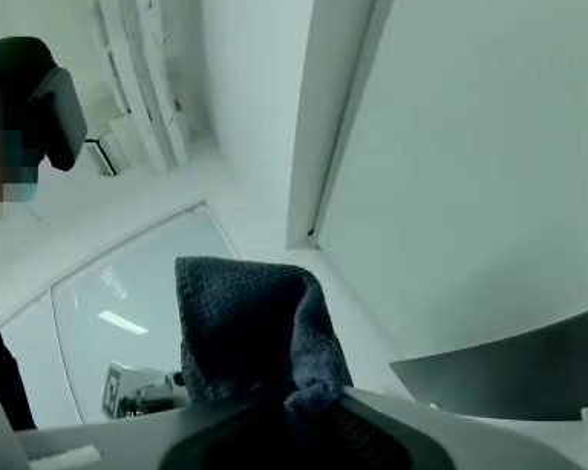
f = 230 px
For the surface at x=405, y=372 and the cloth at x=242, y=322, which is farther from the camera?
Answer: The surface at x=405, y=372.
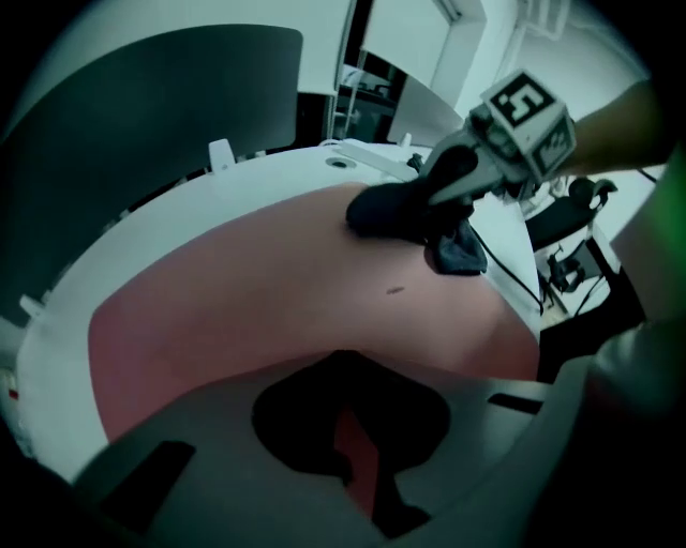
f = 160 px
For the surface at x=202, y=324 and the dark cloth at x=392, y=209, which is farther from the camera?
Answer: The dark cloth at x=392, y=209.
